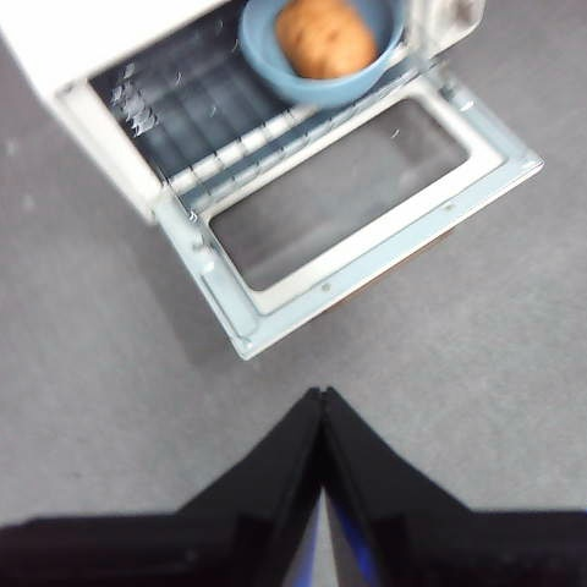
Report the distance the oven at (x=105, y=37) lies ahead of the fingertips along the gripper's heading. 10.5 inches in the pointing direction.
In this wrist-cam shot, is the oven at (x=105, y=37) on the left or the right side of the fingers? Easy: left.
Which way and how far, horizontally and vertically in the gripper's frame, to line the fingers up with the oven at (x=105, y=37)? The gripper should go 5.2 inches left and 3.9 inches up.
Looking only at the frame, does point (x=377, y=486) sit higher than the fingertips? No.
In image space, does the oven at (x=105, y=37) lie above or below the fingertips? The oven at (x=105, y=37) appears above the fingertips in the frame.
